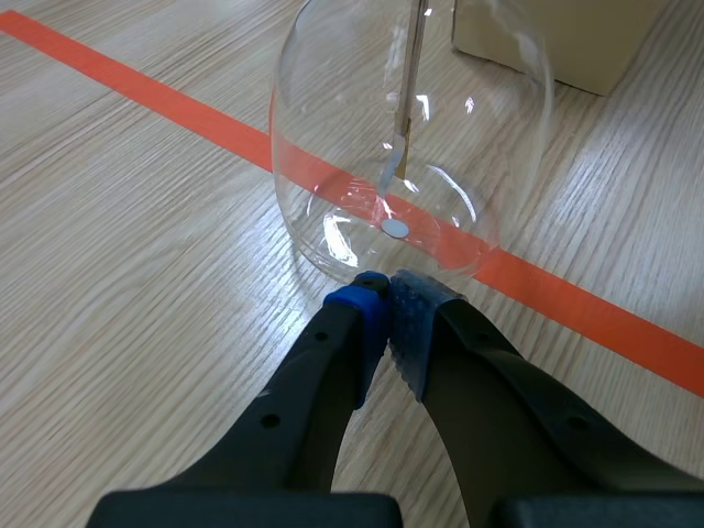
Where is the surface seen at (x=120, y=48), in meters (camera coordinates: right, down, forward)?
(-0.146, -0.140, 0.267)

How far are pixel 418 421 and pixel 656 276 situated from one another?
0.118 meters

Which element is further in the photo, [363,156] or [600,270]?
[363,156]

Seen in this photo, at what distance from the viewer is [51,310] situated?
168 millimetres

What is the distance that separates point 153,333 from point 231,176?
8.4 centimetres

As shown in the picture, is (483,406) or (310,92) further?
(310,92)

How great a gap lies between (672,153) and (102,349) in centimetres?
27.6

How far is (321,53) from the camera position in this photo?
0.262 metres

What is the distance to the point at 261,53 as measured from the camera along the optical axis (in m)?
0.262

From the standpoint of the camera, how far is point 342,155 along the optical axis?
0.212 metres

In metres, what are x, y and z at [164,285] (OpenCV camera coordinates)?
(-0.077, 0.005, 0.174)

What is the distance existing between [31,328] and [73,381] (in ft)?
0.102

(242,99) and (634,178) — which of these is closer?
(634,178)

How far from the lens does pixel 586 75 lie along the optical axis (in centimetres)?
23.8

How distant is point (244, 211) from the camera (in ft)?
0.639

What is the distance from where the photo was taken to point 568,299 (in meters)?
0.171

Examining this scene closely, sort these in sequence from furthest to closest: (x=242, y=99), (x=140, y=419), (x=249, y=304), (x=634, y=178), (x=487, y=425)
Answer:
(x=242, y=99), (x=634, y=178), (x=249, y=304), (x=140, y=419), (x=487, y=425)

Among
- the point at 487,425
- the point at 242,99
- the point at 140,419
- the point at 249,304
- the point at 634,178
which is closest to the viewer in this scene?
the point at 487,425

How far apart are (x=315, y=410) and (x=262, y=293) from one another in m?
0.094

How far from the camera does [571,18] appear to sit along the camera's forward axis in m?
0.222

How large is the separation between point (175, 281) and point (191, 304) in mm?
14

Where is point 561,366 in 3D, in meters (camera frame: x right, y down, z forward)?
(0.075, 0.034, 0.156)

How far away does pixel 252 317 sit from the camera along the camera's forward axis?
0.546 feet
